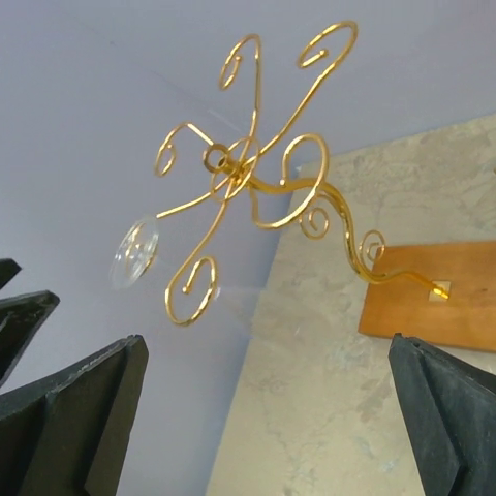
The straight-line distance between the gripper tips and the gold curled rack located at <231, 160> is 219mm.
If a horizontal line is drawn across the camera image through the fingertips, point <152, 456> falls below it.
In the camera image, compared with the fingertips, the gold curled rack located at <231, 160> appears higher.
